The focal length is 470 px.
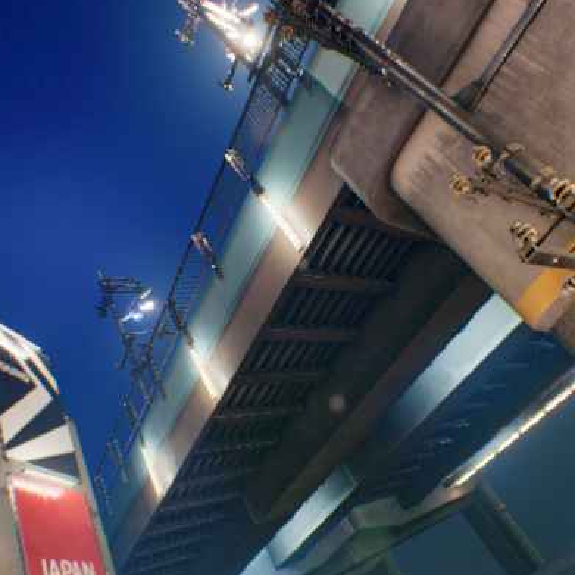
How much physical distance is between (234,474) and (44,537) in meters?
7.16

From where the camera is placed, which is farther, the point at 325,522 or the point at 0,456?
the point at 325,522

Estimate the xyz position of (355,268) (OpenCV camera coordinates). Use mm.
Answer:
(1698, -431, 11442)

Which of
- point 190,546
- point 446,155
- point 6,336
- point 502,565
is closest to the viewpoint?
point 446,155

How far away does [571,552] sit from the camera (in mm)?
27902

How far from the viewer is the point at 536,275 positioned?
5.43 meters

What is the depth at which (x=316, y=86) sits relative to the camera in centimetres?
969

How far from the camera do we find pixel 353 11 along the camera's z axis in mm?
8963

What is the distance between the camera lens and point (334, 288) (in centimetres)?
1119

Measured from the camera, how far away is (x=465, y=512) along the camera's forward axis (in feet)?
126

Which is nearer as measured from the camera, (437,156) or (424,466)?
(437,156)

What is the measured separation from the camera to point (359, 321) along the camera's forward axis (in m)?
13.2

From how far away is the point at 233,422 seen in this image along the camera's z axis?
14224mm

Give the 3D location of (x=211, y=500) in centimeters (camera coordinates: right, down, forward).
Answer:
(-273, 782, 1683)

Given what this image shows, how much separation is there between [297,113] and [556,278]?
6656 mm

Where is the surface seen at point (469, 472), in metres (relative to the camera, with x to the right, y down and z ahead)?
(14.18, 14.35, 34.42)

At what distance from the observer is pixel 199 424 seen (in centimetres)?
1327

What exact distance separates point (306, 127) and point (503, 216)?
5276 millimetres

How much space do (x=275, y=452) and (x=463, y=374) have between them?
7278 millimetres

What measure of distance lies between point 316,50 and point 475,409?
24263mm

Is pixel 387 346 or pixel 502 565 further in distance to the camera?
pixel 502 565

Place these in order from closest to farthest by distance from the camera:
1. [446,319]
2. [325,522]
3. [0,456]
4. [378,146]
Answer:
[378,146] → [0,456] → [446,319] → [325,522]

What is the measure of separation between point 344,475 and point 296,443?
701 cm
